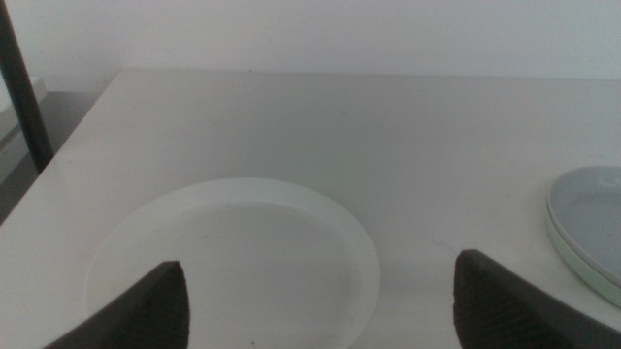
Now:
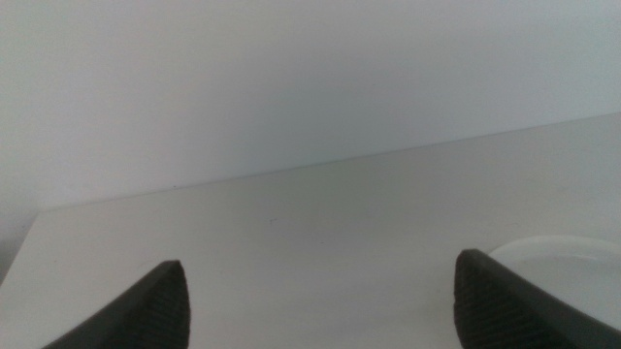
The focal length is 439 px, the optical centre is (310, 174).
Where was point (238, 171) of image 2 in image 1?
[316, 75]
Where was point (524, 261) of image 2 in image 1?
[612, 193]
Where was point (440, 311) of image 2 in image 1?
[513, 218]
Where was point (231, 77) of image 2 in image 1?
out of view
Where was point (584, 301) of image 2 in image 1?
out of view
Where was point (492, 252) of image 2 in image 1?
[578, 179]
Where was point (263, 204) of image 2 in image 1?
[338, 105]
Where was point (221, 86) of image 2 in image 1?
out of view
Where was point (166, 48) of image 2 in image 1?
out of view
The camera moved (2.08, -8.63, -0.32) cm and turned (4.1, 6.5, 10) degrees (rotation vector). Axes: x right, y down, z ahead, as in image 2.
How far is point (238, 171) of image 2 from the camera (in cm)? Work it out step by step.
In image 1: (316, 75)
Lens distortion: small
Corrected for the turn = (316, 75) rotated by (-4.1, -6.5, -10) degrees = (252, 112)
Parallax in y = 112 - 171 = -59 px
Pixels from centre = 112 - 174 = -62 px
Depth = (focal length × move down - pixels from centre × move ahead) / parallax = (439 × (-8.63) - (-62) × (-0.32)) / (-59) = (-3788.57 - 19.84) / (-59) = -3808.41 / (-59) = 64.5 cm
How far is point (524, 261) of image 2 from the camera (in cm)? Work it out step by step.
In image 1: (612, 193)
Lens distortion: small
Corrected for the turn = (612, 193) rotated by (-4.1, -6.5, -10) degrees = (546, 177)
Parallax in y = 177 - 261 = -84 px
Pixels from centre = 177 - 174 = 3 px
Depth = (focal length × move down - pixels from centre × move ahead) / parallax = (439 × (-8.63) - 3 × (-0.32)) / (-84) = (-3788.57 - (-0.96)) / (-84) = -3787.61 / (-84) = 45.1 cm
